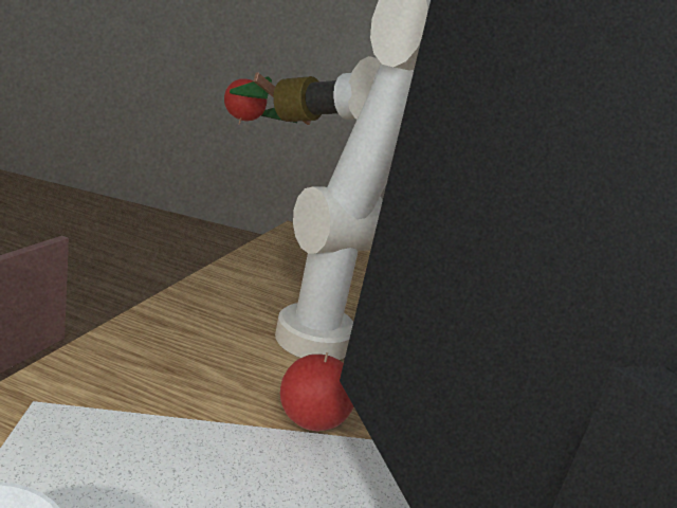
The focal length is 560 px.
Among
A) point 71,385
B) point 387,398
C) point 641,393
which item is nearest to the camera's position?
point 641,393

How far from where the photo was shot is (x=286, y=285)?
0.891 meters

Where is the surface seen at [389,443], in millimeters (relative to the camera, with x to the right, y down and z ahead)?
(37, 136, 401)

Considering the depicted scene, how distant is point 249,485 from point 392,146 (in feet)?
1.176

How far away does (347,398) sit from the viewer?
547mm

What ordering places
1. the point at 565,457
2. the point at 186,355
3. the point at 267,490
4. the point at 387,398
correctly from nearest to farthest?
1. the point at 565,457
2. the point at 387,398
3. the point at 267,490
4. the point at 186,355

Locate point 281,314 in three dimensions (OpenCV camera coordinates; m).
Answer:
(-0.073, 0.078, 0.718)

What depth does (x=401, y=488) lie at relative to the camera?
0.382m

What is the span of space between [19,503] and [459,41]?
17.04 inches

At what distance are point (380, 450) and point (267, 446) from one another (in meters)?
0.162

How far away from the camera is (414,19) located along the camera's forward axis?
1.661 ft

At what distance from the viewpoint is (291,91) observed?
2.538 feet

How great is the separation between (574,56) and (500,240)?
9.7 cm

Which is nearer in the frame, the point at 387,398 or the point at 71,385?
the point at 387,398

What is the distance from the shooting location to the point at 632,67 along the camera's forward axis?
0.756ft

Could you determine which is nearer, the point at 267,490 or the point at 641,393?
the point at 641,393

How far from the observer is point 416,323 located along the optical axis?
37.8cm

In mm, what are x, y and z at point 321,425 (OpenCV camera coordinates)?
(-17, 167, 544)

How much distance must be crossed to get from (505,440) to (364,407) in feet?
0.560

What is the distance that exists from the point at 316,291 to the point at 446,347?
13.91 inches

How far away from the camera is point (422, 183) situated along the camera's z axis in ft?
1.252

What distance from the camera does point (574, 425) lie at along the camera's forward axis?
0.246m

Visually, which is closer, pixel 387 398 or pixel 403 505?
pixel 387 398
